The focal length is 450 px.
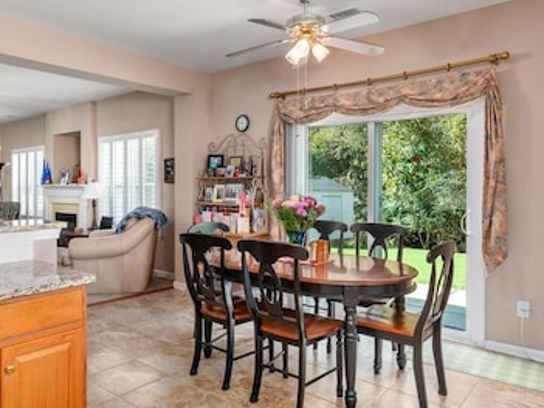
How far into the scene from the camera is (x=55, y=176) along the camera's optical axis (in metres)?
8.38

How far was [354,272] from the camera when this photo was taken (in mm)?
2890

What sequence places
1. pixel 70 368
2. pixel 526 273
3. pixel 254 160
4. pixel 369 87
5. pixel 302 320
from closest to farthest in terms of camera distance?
pixel 70 368 → pixel 302 320 → pixel 526 273 → pixel 369 87 → pixel 254 160

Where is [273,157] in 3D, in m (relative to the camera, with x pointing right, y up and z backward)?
(0.01, 0.51, -4.83)

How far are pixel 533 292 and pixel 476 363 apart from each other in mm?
702

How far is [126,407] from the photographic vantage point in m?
2.68

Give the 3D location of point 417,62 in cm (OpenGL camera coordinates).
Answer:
(127, 125, -400)

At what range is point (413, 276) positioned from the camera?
283cm

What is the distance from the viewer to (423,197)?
4.14 meters

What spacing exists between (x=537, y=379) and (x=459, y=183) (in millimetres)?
1571

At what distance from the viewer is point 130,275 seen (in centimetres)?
532

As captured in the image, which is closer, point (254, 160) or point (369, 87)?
point (369, 87)

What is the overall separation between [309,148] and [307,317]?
2344 millimetres

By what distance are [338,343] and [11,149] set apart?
9536mm

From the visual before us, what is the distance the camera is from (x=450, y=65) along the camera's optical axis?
3.80 meters

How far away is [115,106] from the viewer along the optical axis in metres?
7.14

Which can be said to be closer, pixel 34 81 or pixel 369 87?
pixel 369 87

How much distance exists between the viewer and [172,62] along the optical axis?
5136 millimetres

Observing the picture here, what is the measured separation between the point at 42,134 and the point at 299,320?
8.25 metres

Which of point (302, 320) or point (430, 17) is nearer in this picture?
point (302, 320)

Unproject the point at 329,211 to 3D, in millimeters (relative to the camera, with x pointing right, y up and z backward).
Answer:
(588, -76, -4736)

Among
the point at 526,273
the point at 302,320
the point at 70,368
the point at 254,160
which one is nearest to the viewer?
the point at 70,368

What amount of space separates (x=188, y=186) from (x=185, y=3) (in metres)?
2.53
